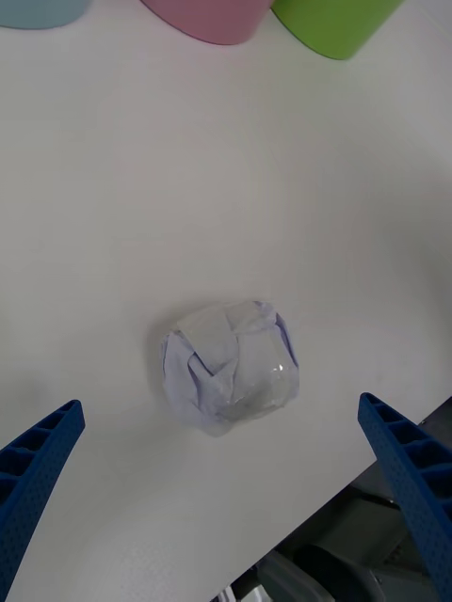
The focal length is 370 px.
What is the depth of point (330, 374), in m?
0.295
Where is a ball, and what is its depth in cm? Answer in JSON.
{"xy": [232, 364], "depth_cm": 18.5}
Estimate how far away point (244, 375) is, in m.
0.184
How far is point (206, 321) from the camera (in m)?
0.204
